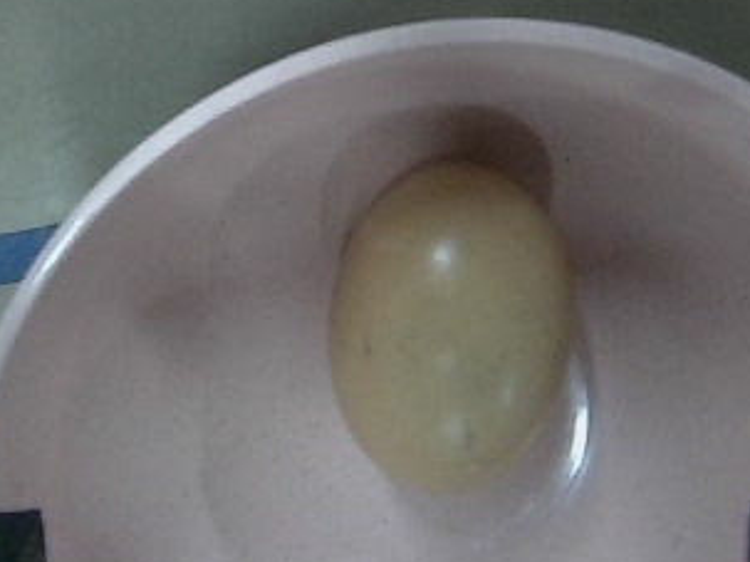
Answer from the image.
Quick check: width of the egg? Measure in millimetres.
I'd estimate 41 mm.

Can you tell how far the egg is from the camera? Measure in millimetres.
Maybe 191 mm.

